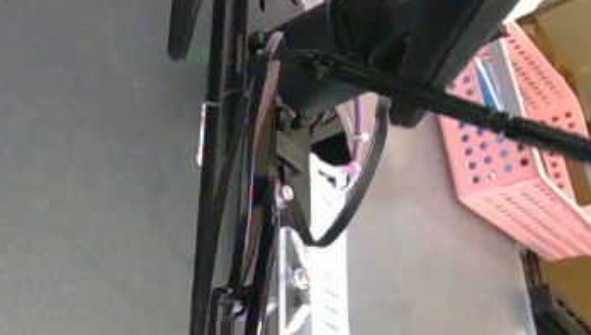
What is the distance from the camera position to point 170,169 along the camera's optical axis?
37.3 cm

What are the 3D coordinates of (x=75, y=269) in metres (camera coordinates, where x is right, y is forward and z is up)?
(-0.091, 0.296, -0.042)

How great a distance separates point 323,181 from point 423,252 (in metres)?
0.15

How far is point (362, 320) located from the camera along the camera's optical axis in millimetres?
487

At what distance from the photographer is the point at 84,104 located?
0.33m

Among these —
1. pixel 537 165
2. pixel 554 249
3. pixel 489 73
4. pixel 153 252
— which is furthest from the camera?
pixel 554 249

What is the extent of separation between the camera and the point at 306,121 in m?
0.47

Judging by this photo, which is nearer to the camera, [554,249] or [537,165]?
[537,165]

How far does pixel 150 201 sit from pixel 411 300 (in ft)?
0.90

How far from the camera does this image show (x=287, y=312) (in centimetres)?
41.4

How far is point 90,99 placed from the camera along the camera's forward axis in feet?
1.11

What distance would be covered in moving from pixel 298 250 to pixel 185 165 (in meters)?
0.09

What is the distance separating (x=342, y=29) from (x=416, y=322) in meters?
0.23

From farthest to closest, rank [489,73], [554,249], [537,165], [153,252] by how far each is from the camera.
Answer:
[554,249] → [489,73] → [537,165] → [153,252]

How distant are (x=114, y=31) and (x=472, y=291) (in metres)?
0.43

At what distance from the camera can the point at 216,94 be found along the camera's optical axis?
1.418 ft

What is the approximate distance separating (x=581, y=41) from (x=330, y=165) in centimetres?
377.8

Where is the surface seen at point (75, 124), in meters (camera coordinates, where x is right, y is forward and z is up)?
(-0.100, 0.324, 0.019)

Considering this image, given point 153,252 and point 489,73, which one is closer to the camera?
point 153,252

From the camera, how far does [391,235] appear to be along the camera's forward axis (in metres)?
0.57

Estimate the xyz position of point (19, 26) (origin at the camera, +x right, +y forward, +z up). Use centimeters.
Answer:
(-12.3, 31.6, 6.3)

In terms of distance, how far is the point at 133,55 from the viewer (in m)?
0.38

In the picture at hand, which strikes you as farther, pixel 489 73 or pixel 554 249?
pixel 554 249
